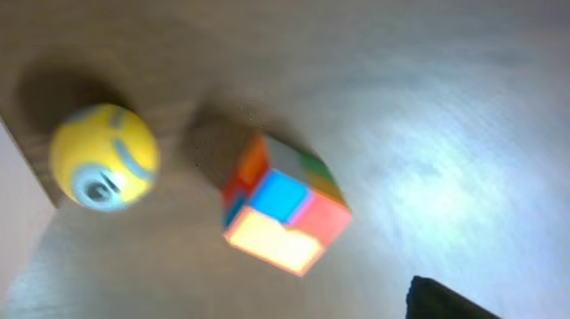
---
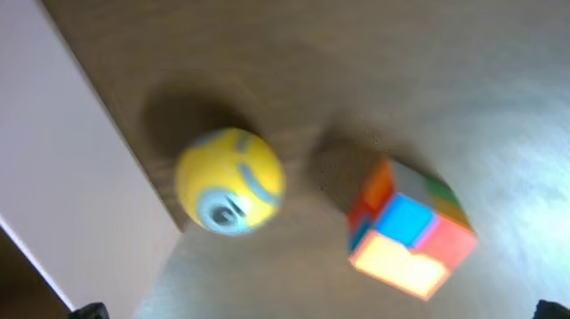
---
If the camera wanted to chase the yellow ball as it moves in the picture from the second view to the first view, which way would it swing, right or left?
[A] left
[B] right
A
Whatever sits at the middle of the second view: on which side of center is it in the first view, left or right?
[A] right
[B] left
B
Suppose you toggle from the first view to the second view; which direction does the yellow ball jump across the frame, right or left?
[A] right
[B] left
A
